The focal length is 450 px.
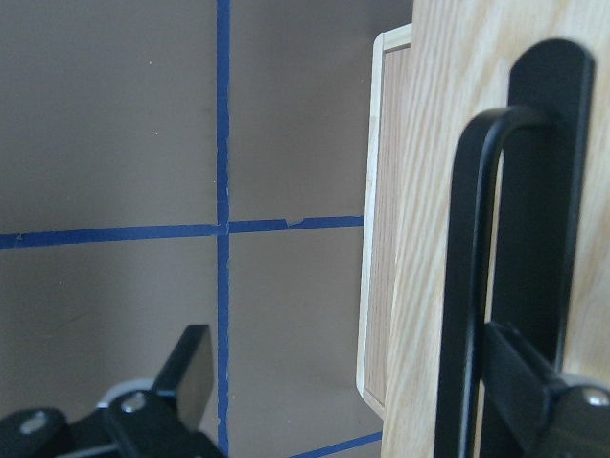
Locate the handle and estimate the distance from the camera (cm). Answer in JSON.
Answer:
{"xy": [468, 287], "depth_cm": 13.4}

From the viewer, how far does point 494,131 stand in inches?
5.18

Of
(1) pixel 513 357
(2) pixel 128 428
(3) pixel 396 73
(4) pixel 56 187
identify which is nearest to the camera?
(2) pixel 128 428

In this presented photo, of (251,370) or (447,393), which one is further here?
(251,370)

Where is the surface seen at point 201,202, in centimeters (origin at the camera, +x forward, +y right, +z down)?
(34.8, -8.0, -2.1)

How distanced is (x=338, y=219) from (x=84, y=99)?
0.708ft

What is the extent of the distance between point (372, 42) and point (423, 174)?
219 millimetres

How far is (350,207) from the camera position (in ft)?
1.315

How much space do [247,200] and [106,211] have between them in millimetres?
104

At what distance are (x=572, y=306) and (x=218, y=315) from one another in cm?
28.3

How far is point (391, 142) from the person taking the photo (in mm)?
363

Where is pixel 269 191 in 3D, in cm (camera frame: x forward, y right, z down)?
(36.8, -2.9, -3.1)

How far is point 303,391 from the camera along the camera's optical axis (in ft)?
1.388

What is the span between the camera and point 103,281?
0.333 meters

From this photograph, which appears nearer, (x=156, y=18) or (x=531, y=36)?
(x=531, y=36)

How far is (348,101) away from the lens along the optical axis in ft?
1.239

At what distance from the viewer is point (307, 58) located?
1.169ft

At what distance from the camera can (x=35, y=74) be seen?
0.951 feet
